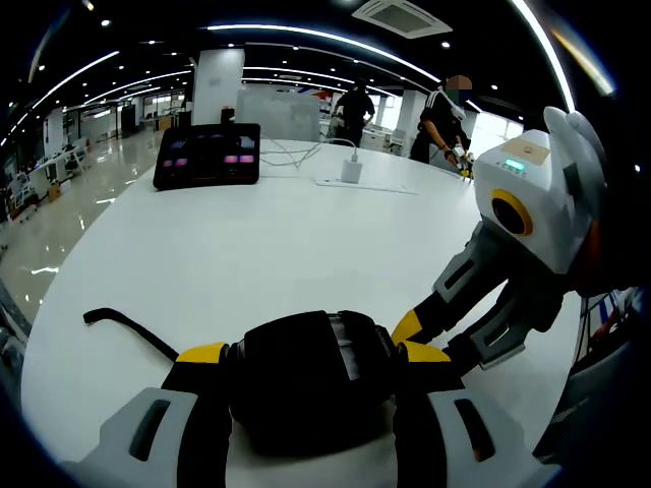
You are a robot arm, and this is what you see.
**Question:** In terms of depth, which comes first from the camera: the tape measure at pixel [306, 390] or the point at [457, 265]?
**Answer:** Looks like the tape measure at pixel [306, 390].

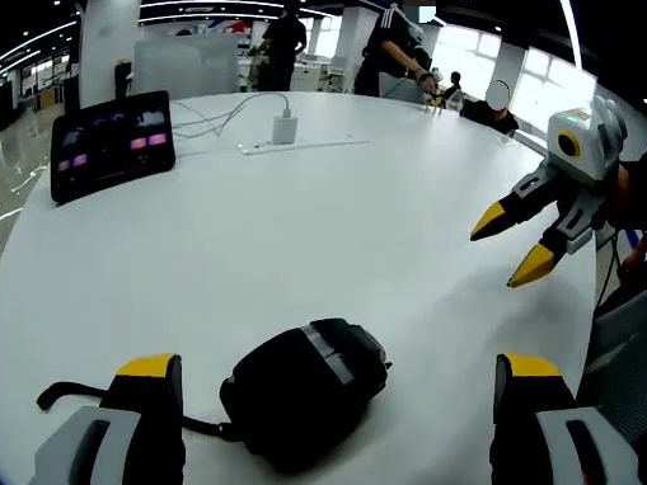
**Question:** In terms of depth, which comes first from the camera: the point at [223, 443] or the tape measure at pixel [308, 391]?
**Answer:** Looks like the tape measure at pixel [308, 391].

